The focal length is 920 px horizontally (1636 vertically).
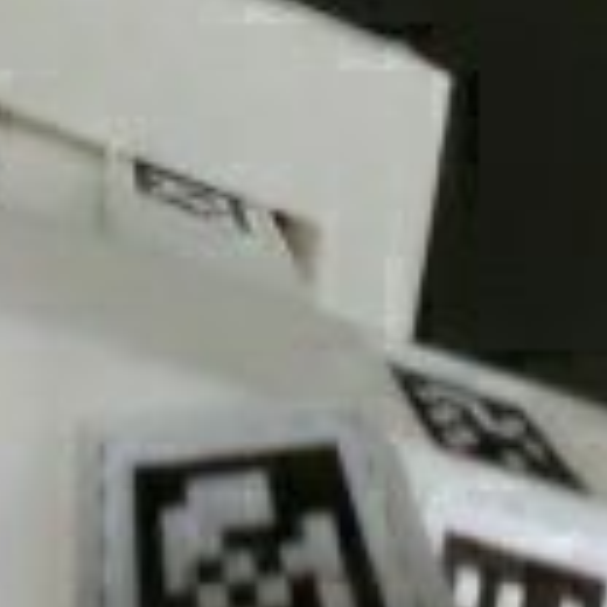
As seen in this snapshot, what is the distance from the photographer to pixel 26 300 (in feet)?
0.33

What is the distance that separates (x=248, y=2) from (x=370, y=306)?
3.9 cm

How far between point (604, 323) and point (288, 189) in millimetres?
87

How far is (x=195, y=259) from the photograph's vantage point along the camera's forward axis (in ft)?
0.44

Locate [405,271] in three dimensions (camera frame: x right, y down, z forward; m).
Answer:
(0.019, -0.003, 0.174)

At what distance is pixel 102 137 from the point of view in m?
0.16

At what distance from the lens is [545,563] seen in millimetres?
114

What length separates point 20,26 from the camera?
155 mm

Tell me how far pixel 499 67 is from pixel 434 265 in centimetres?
2.8

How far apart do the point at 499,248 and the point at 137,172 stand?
87mm

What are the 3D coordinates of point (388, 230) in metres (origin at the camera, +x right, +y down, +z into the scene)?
(0.016, -0.008, 0.173)

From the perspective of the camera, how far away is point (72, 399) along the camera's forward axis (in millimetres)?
99

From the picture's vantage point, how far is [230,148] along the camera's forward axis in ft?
0.54

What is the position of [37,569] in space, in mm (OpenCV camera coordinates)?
(-29, 17, 100)

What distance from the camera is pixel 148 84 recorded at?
160mm

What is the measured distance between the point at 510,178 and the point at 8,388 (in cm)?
13.6

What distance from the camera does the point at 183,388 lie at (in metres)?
0.10
